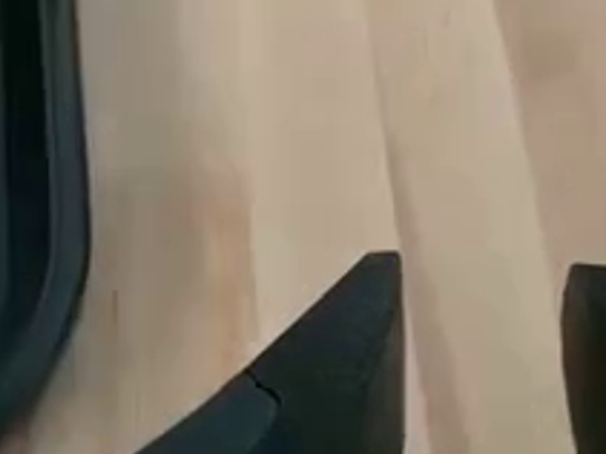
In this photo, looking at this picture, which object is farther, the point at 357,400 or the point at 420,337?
the point at 420,337

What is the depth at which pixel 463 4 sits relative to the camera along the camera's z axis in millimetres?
311

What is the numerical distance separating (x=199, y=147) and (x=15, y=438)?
0.302 ft

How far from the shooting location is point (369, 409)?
0.074m

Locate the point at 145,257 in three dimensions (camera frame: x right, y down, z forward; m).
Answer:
(-0.043, 0.008, 0.268)

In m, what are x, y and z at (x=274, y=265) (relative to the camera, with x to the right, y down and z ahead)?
(-0.008, 0.011, 0.272)

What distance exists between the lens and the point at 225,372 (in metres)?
0.261

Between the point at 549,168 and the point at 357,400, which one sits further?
the point at 549,168

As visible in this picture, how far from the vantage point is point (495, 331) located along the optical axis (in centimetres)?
27.5

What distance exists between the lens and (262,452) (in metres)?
0.065

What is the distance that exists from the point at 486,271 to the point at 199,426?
0.724 feet

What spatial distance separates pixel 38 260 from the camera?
259 millimetres

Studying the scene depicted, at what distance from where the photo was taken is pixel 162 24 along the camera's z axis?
0.957 ft

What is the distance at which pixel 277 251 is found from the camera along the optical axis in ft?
0.898

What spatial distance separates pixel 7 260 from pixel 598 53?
201mm

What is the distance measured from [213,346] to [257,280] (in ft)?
0.072

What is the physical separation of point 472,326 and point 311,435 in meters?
0.214

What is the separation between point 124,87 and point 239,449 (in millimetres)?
230

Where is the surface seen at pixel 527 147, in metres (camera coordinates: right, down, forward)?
(0.073, -0.026, 0.296)

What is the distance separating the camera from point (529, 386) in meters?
0.271
